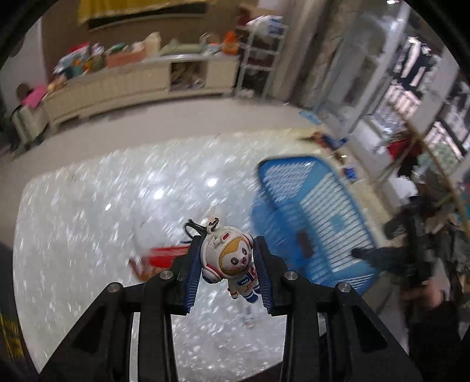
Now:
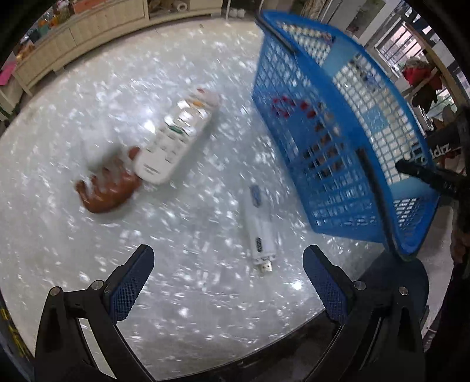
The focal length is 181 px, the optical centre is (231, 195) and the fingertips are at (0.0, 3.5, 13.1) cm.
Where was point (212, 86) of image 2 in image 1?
[222, 202]
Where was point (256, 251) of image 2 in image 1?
[246, 314]
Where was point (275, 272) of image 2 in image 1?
[257, 328]
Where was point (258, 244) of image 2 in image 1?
[248, 310]
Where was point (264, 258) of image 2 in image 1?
[251, 318]
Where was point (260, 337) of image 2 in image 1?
[247, 369]
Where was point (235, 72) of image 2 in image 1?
[241, 189]
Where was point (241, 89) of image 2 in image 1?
[244, 205]
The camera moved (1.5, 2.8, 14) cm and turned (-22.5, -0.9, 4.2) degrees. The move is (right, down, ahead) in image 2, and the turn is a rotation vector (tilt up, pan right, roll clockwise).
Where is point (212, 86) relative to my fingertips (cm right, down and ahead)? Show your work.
Same point in image 1: (222, 202)
Lens distortion: too large to triangulate
Depth ≈ 23.6 cm
Right of the camera ≈ -2.8 cm
Down from the camera ≈ -16.4 cm
From the fingertips = (right, down, depth) - fingertips = (-2.8, -16.4, 23.6) - (0.0, 3.5, 13.1) = (-2.8, -19.9, 10.5) cm
Between the fingers? no
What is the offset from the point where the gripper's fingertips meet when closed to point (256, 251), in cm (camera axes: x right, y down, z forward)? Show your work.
Same point in image 1: (246, 314)
Lens distortion: too large to triangulate
Depth ≈ 18.4 cm
Right of the camera ≈ 2.7 cm
Down from the camera ≈ 5.9 cm
From the fingertips = (right, down, depth) - fingertips = (2.7, 5.9, 18.4) - (0.0, 3.5, 13.1) = (2.7, 2.4, 5.3) cm
Between the fingers? no
